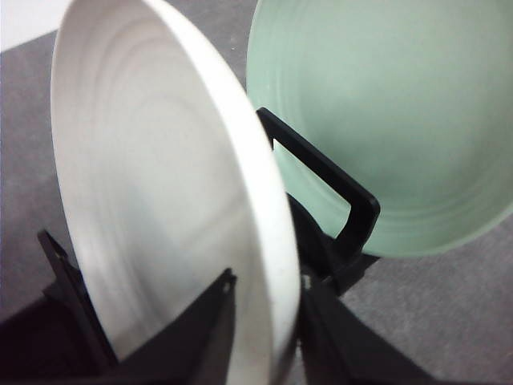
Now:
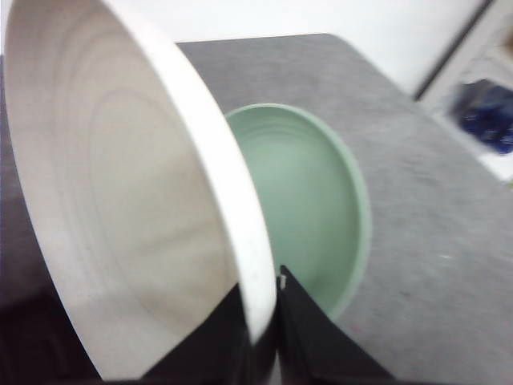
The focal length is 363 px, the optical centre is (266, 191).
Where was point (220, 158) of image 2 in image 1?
moved
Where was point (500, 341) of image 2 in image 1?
out of view
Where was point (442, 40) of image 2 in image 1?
out of view
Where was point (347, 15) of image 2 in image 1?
out of view
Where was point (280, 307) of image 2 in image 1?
on the gripper
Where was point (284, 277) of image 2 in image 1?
on the gripper
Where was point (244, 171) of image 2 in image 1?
moved
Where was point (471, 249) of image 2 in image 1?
out of view
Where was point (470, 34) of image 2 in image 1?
out of view
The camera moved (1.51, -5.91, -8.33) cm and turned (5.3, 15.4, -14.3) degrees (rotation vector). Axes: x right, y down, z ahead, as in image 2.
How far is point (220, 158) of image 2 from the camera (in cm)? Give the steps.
In image 1: it moved, so can't triangulate
Depth: about 8.3 cm
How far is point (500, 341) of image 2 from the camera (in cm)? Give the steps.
In image 1: out of view, so can't triangulate
Depth: about 44.3 cm
